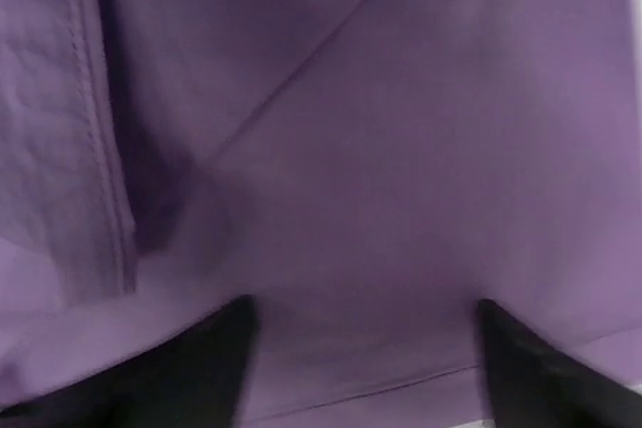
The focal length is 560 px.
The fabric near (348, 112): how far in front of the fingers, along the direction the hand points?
0.9 in
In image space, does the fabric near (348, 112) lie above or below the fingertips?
above
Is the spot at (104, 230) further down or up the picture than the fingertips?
up
